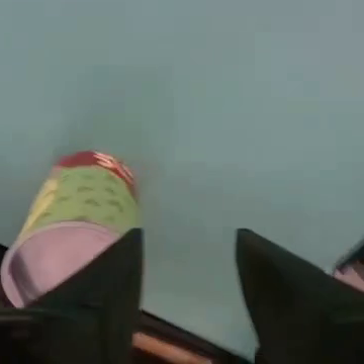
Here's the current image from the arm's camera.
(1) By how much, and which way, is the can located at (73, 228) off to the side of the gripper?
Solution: 0.048 m to the left.
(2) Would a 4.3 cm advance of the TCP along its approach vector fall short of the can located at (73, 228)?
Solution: No.
